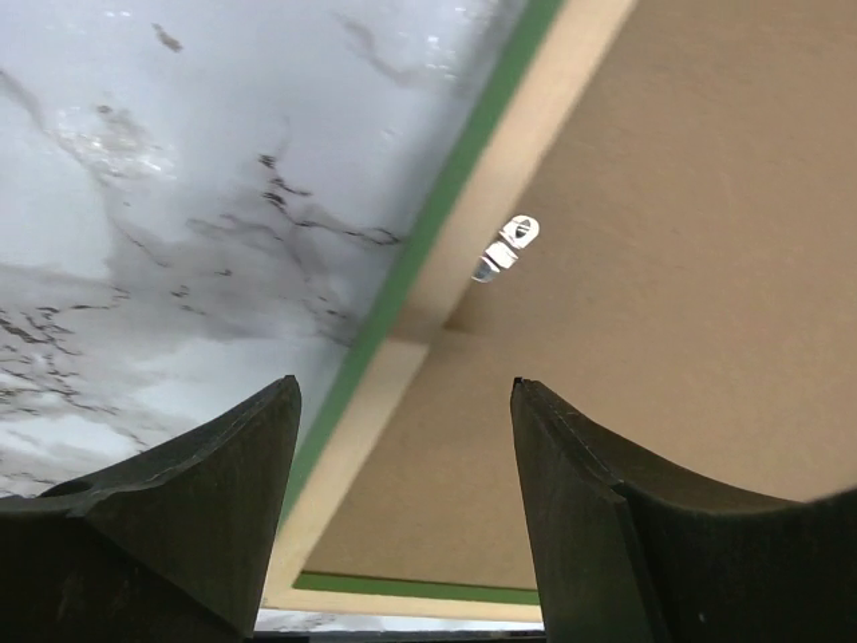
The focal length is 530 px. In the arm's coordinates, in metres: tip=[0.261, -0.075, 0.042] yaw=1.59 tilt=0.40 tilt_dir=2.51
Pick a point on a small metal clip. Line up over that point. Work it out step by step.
Small metal clip: pixel (516, 235)
Where the gripper would land: (395, 352)
Gap right in the picture ≈ 0.040 m
Gap up in the picture ≈ 0.034 m
Picture right, in the arm's axes = (cos(yaw), sin(yaw)) = (cos(1.59), sin(1.59)) = (-0.019, 1.000)
Picture up, in the arm's axes = (-sin(yaw), cos(yaw)) = (-1.000, -0.019)
Move = gap right * picture right + gap up * picture up = 0.040 * (-0.019, 1.000) + 0.034 * (-1.000, -0.019) = (-0.035, 0.039) m
New position = tip + move = (0.261, -0.075) + (-0.035, 0.039) = (0.226, -0.036) m
Length of the move = sqrt((-0.035)^2 + 0.039^2) = 0.052 m
Lined up before moving (within 0.02 m)? 0.052 >= 0.02, so no
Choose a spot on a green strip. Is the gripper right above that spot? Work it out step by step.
Green strip: pixel (308, 582)
Where the gripper would land: (395, 352)
Gap right in the picture ≈ -0.042 m
Gap up in the picture ≈ -0.113 m
Picture right, in the arm's axes = (cos(yaw), sin(yaw)) = (cos(1.59), sin(1.59)) = (-0.019, 1.000)
Picture up, in the arm's axes = (-sin(yaw), cos(yaw)) = (-1.000, -0.019)
Move = gap right * picture right + gap up * picture up = -0.042 * (-0.019, 1.000) + (-0.113) * (-1.000, -0.019) = (0.114, -0.040) m
New position = tip + move = (0.261, -0.075) + (0.114, -0.040) = (0.375, -0.115) m
Length of the move = sqrt(0.114^2 + (-0.040)^2) = 0.121 m
Lined up (within 0.02 m)? 0.121 >= 0.02, so no
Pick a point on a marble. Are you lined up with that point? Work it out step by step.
Marble: pixel (221, 164)
Where the gripper would land: (395, 352)
Gap right in the picture ≈ -0.042 m
Gap up in the picture ≈ 0.061 m
Picture right, in the arm's axes = (cos(yaw), sin(yaw)) = (cos(1.59), sin(1.59)) = (-0.019, 1.000)
Picture up, in the arm's axes = (-sin(yaw), cos(yaw)) = (-1.000, -0.019)
Move = gap right * picture right + gap up * picture up = -0.042 * (-0.019, 1.000) + 0.061 * (-1.000, -0.019) = (-0.060, -0.043) m
New position = tip + move = (0.261, -0.075) + (-0.060, -0.043) = (0.201, -0.118) m
Length of the move = sqrt((-0.060)^2 + (-0.043)^2) = 0.074 m
Lined up (within 0.02 m)? 0.074 >= 0.02, so no
